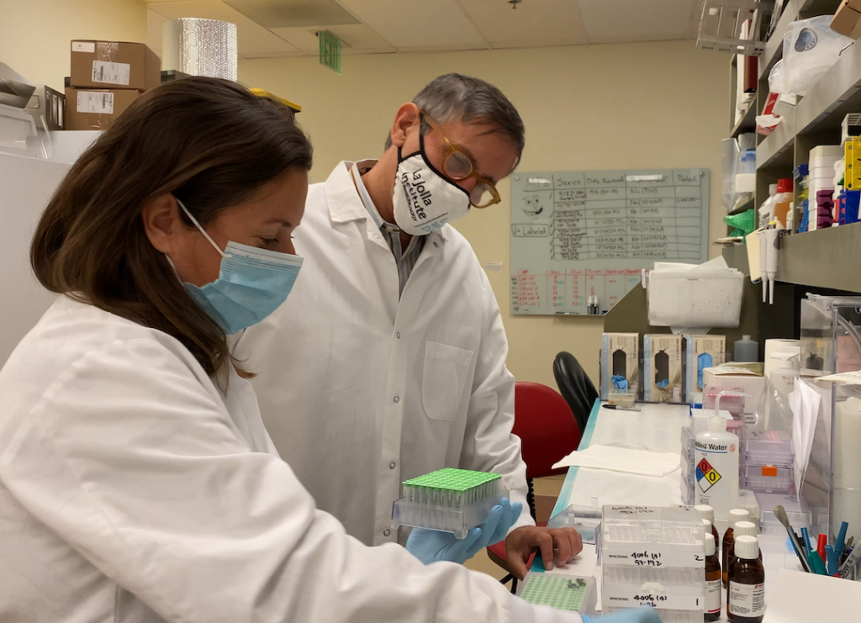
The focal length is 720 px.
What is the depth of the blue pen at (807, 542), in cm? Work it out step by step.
Edges: (801, 527), (809, 554)
Real span parallel to the image plane ≈ 4.8 cm
Apparent span = sqrt((809 - 801)^2 + (554 - 527)^2) = 28 px
Distance = focal length * real span / apparent span = 720 * 4.8 / 28 = 123.4 cm
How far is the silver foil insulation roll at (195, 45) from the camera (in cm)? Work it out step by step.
Edges: (162, 49), (237, 49)
Real span parallel to the image plane ≈ 34.2 cm
Apparent span = 237 - 162 = 75 px
Distance = focal length * real span / apparent span = 720 * 34.2 / 75 = 328.3 cm
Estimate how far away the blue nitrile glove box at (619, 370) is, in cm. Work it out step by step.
Edges: (620, 332), (619, 406)
Real span parallel to the image plane ≈ 32.2 cm
Apparent span = sqrt((620 - 619)^2 + (406 - 332)^2) = 74 px
Distance = focal length * real span / apparent span = 720 * 32.2 / 74 = 313.3 cm
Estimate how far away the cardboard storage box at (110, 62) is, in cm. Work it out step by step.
Edges: (70, 63), (160, 68)
Real span parallel to the image plane ≈ 37.8 cm
Apparent span = sqrt((160 - 70)^2 + (68 - 63)^2) = 90 px
Distance = focal length * real span / apparent span = 720 * 37.8 / 90 = 302.4 cm
